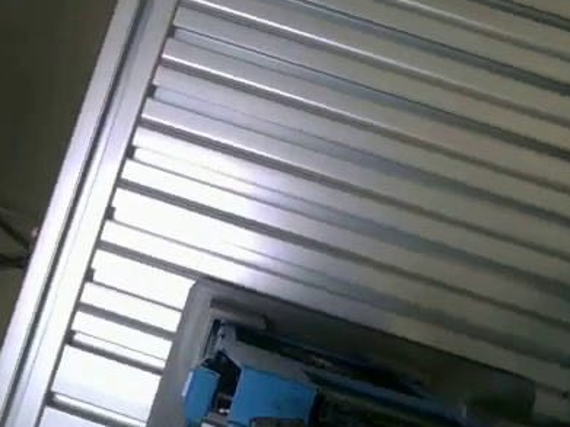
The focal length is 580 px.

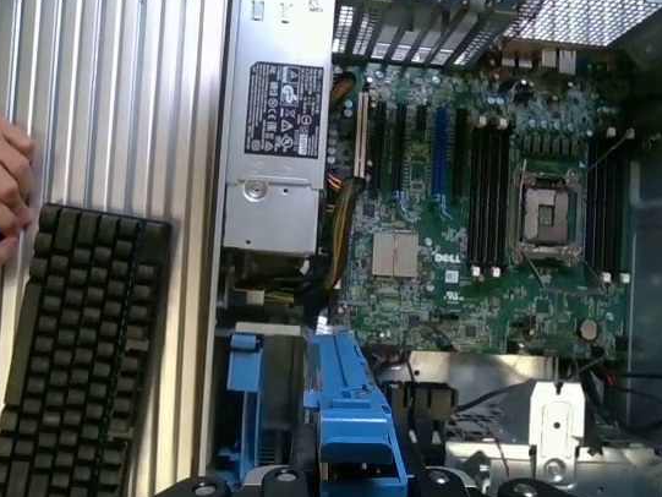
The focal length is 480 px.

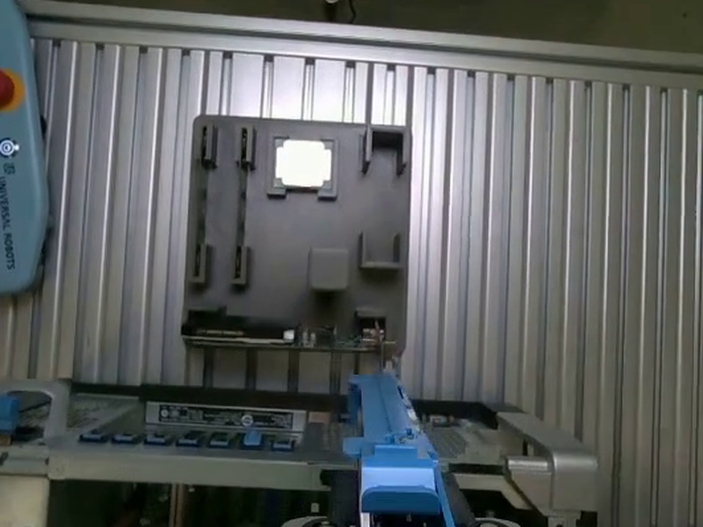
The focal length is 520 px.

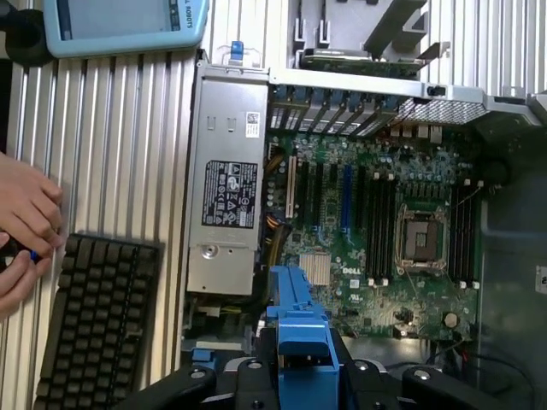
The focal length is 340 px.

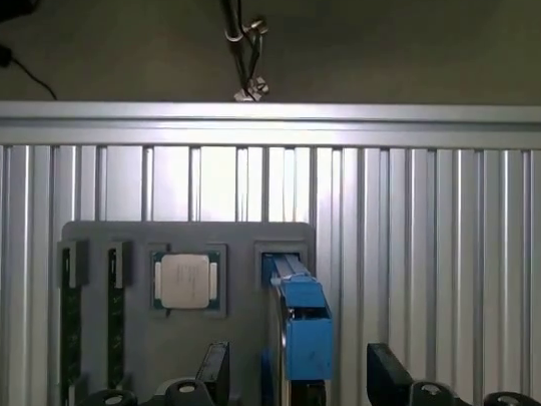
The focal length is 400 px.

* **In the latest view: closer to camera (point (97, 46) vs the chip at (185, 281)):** the chip at (185, 281)
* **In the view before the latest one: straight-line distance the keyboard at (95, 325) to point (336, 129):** 16.5 inches
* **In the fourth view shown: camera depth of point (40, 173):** 18.4 inches
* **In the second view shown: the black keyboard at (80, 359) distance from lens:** 17.1 inches
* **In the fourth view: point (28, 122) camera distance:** 19.2 inches
